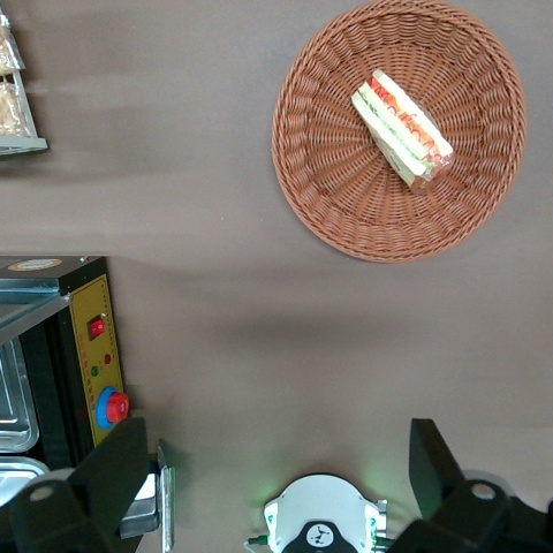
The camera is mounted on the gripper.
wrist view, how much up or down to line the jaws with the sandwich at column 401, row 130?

6.3 inches up

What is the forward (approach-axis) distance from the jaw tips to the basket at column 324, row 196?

~17.1 inches

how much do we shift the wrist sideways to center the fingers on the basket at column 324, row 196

1.0 inches right

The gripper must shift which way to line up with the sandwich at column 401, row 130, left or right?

right

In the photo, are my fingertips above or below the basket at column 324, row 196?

below

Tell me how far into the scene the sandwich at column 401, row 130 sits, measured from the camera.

~18.6 inches

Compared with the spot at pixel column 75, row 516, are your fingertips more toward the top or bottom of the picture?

top

